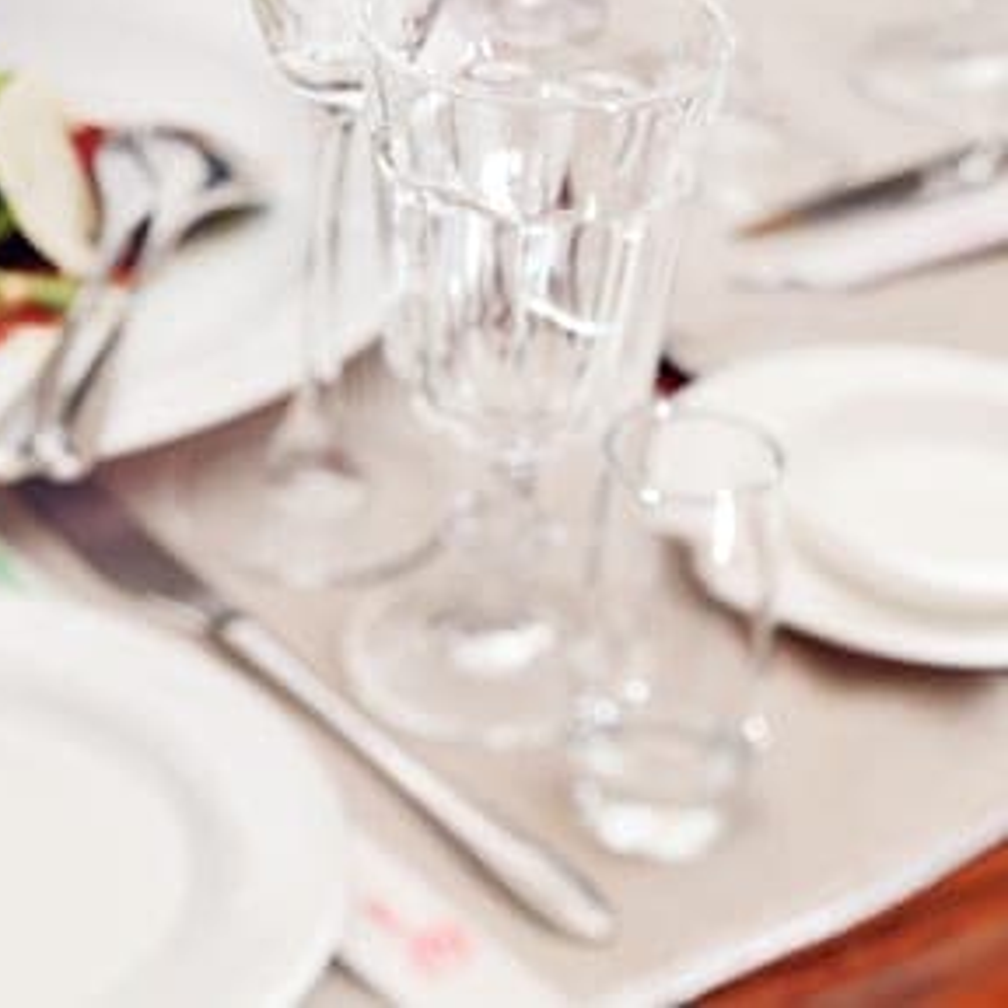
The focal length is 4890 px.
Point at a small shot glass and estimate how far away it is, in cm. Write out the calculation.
Position in the image: (677, 631)
Opposite edges: (652, 855), (698, 411)
Size in pixels = √((698 − 652)² + (855 − 411)²) = 446 px
Real size ≈ 8.8 cm
Distance from the camera = focal length × real size ÷ size in pixels = 4890 × 8.8 ÷ 446 = 96.5 cm
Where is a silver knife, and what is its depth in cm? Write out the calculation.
Position in the image: (320, 698)
Opposite edges: (26, 481), (607, 936)
Size in pixels = √((607 − 26)² + (936 − 481)²) = 738 px
Real size ≈ 14.8 cm
Distance from the camera = focal length × real size ÷ size in pixels = 4890 × 14.8 ÷ 738 = 98.1 cm
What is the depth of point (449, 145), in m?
0.954
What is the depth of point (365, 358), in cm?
108.9
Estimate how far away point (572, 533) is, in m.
1.038
